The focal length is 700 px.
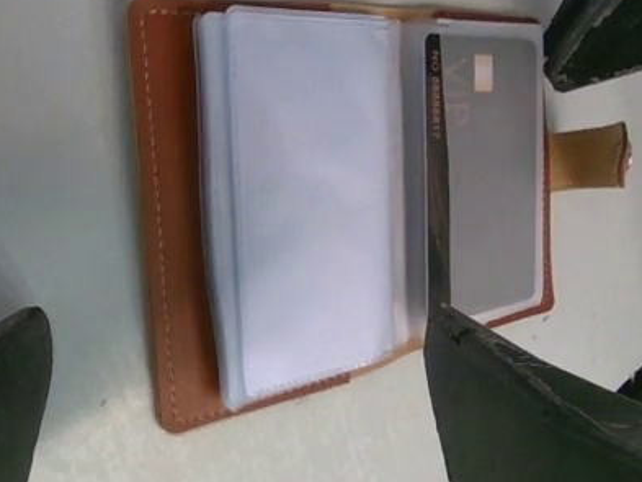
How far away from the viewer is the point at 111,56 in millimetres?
154

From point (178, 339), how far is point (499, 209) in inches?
4.59

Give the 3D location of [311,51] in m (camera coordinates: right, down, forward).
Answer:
(-0.003, -0.047, 0.176)

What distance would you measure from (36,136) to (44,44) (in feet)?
0.06

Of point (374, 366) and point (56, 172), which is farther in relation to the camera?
point (374, 366)

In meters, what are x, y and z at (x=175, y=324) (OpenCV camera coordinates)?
(-0.035, 0.020, 0.167)

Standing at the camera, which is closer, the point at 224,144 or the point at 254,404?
the point at 224,144

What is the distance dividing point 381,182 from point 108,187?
0.251ft

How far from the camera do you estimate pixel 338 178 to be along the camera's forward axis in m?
0.19

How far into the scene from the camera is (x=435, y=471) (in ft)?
0.79

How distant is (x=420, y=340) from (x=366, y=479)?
0.05m

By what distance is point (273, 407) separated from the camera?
0.19m

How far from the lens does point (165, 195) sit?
0.533ft

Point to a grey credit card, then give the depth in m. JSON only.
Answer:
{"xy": [485, 172], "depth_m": 0.225}

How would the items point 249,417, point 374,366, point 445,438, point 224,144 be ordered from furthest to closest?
point 374,366 > point 249,417 > point 224,144 > point 445,438

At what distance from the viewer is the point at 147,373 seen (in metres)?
0.17

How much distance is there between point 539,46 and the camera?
0.792 feet

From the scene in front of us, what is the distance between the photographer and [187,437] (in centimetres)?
17.5
